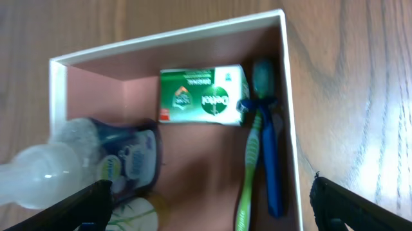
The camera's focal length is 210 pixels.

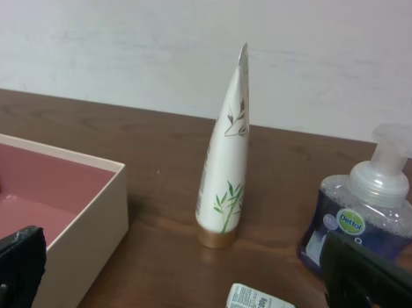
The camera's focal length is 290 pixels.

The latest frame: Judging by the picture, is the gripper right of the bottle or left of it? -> left
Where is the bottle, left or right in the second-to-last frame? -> left
